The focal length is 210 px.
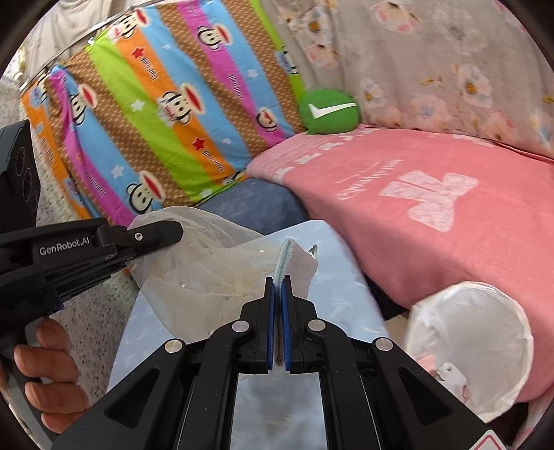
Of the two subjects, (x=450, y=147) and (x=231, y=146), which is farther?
(x=231, y=146)

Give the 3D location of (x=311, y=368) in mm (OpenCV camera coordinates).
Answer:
(12, 51, 68)

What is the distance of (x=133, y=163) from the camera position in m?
0.786

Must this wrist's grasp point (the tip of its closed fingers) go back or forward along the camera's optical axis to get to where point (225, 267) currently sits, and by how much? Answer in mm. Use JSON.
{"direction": "forward", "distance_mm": 28}

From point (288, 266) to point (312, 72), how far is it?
133.3 centimetres

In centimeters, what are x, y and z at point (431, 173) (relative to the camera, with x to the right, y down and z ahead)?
(44.5, -17.3, 48.9)

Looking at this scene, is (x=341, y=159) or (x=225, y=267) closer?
(x=225, y=267)

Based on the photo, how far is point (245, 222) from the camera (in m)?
0.809

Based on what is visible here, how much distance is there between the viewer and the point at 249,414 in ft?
0.789

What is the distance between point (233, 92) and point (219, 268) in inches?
41.26

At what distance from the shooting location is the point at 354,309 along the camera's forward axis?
1.118 ft

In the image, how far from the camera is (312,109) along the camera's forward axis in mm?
1087

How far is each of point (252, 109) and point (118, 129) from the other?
0.680m

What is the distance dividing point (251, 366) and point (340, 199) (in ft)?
1.790

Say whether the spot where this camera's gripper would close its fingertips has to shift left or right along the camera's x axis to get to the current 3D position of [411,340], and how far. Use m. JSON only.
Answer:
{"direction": "right", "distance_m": 0.187}

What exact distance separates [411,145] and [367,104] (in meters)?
0.444

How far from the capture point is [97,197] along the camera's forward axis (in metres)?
0.711

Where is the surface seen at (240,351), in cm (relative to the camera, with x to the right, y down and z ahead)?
(-1.4, 4.4, 7.1)

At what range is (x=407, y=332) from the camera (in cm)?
24.7

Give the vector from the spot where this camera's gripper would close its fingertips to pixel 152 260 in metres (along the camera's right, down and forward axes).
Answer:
(-0.094, -0.016, 0.008)

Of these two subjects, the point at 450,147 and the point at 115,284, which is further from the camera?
the point at 115,284

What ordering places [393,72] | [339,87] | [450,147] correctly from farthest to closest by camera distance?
[339,87]
[393,72]
[450,147]

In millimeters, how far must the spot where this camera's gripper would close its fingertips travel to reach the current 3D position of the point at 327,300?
278

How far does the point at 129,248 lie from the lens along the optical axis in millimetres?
103

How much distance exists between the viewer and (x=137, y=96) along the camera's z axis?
0.658 metres

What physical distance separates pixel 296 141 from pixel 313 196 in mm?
602

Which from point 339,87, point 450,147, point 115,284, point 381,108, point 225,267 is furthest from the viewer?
point 339,87
